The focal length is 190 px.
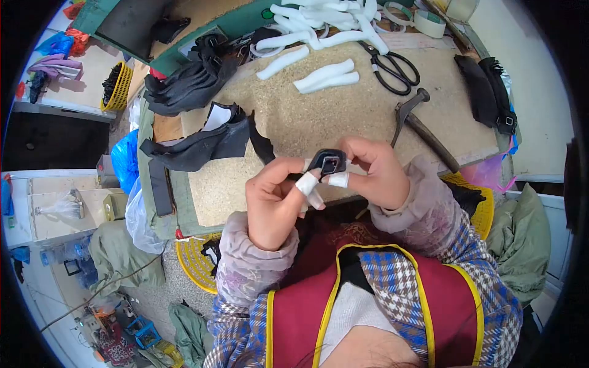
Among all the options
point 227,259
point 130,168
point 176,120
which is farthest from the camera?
point 130,168

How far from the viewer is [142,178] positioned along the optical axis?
431mm

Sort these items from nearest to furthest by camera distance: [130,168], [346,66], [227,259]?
1. [227,259]
2. [346,66]
3. [130,168]

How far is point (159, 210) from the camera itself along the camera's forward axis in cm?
41.3

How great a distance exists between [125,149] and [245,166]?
29.80 inches

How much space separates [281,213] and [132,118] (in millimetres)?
880

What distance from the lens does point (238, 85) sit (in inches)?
13.90

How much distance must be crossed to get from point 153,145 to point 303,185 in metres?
0.282

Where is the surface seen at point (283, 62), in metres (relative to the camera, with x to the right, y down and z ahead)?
(-0.016, -0.252, 0.329)

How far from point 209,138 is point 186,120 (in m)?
0.120

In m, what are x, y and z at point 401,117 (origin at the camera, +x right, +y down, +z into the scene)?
(0.194, -0.119, 0.275)

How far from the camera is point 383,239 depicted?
27.5cm

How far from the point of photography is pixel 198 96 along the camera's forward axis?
31.9cm

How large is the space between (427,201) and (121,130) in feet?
8.308

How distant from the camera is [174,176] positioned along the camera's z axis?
41.0 cm

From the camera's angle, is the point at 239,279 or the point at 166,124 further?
the point at 166,124

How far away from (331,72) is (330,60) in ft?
0.146

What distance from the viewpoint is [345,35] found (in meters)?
0.288

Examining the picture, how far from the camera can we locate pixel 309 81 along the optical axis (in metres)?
0.310

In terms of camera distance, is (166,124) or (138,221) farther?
(138,221)

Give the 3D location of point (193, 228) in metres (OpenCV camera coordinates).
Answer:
(-0.237, 0.107, 0.408)

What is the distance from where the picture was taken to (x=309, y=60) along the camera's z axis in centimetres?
32.2

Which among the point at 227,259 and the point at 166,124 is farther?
the point at 166,124
